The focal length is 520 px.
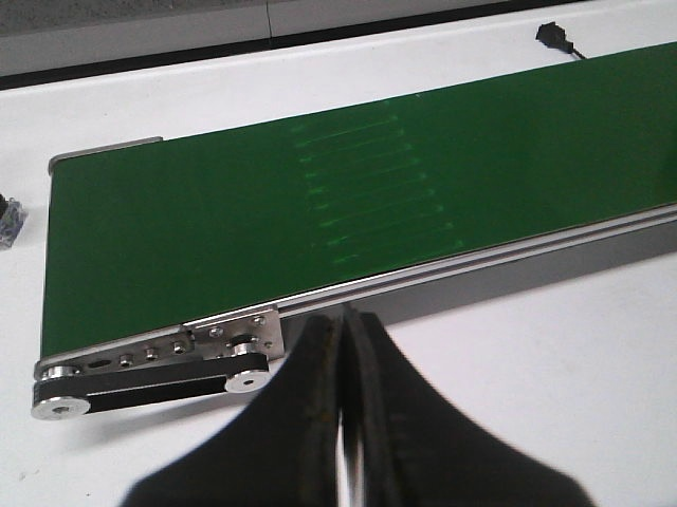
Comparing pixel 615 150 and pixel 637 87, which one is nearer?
pixel 615 150

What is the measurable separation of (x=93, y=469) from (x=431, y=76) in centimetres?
44.1

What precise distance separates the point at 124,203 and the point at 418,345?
21.9 cm

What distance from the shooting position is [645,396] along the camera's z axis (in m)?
0.335

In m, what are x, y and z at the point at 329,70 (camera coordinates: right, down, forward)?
(-0.010, -0.165, 0.536)

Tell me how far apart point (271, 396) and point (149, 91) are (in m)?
0.495

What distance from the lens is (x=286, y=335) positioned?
1.099 ft

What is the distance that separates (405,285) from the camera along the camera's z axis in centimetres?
32.6

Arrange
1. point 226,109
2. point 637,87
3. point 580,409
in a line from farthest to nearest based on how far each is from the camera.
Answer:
point 226,109 → point 637,87 → point 580,409

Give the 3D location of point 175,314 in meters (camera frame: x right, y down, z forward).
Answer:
(-0.093, 0.048, 0.295)

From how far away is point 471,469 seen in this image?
0.203 feet

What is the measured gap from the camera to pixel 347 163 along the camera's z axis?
36.4 centimetres

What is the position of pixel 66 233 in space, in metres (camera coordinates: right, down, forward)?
(-0.172, 0.002, 0.329)

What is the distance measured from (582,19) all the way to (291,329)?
49.4 centimetres

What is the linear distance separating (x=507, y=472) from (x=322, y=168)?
0.309m

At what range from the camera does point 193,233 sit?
12.94 inches

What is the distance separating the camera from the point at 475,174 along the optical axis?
0.355m

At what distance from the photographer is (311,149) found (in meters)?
0.372

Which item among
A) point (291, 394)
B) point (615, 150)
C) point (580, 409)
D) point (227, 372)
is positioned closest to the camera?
point (291, 394)

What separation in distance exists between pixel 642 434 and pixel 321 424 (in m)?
0.324

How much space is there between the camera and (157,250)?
12.65 inches

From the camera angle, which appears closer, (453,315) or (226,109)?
(453,315)

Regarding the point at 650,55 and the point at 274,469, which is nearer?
the point at 274,469
